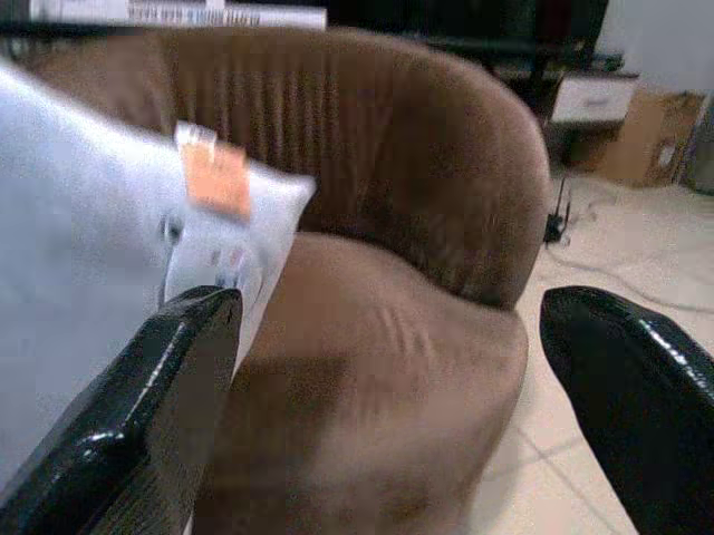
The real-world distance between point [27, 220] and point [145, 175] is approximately 61 millimeters.
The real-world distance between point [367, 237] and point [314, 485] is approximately 482 millimeters.
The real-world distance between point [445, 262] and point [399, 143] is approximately 221 millimeters.
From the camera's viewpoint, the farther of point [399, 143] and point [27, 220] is point [399, 143].
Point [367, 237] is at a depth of 820 millimeters.
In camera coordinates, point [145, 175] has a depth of 255 millimeters.
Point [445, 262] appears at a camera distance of 668 millimeters.
